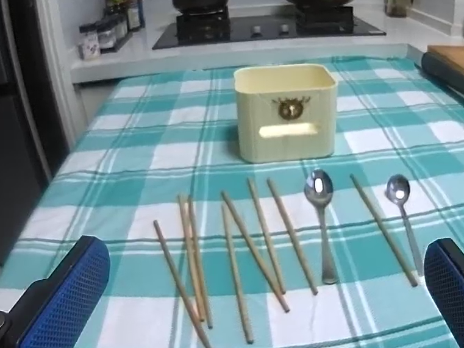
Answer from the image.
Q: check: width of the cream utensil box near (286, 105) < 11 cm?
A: No.
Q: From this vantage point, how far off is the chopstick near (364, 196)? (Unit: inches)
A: 20.5 in.
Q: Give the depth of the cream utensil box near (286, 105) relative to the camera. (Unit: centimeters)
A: 57.3 cm.
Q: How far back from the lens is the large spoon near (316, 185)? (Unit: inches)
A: 20.6 in.
